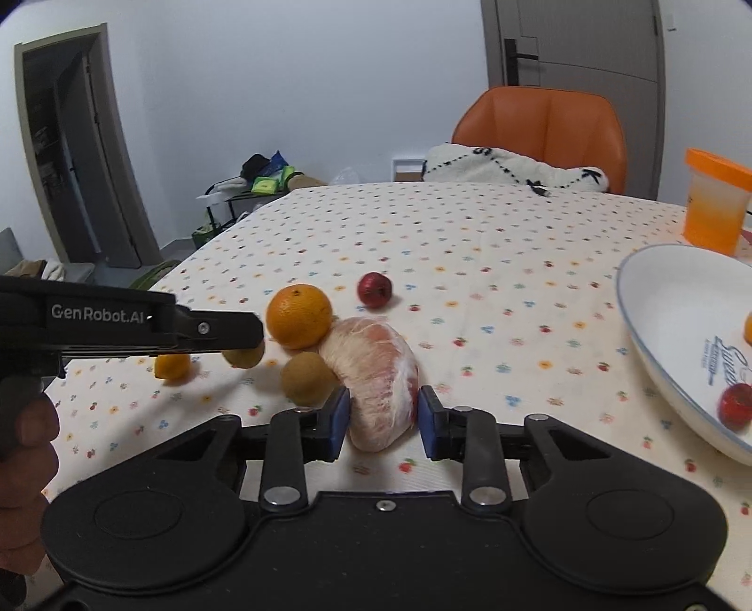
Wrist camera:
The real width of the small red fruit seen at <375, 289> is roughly 0.024 m.
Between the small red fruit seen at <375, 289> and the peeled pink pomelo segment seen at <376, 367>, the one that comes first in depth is the peeled pink pomelo segment.
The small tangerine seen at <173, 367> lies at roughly 0.194 m from the camera.
